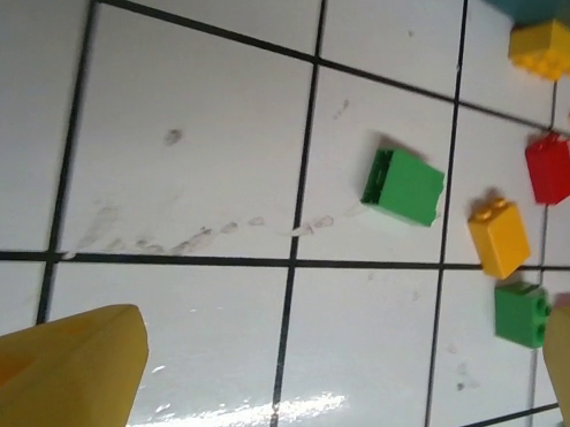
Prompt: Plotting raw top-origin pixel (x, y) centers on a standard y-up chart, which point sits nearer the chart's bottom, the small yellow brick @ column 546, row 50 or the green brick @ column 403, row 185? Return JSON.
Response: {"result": "the small yellow brick"}

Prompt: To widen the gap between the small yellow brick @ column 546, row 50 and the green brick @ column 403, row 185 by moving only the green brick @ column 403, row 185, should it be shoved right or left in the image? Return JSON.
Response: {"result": "left"}

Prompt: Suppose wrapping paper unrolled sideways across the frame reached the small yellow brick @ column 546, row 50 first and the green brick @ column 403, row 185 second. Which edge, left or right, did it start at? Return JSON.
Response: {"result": "right"}

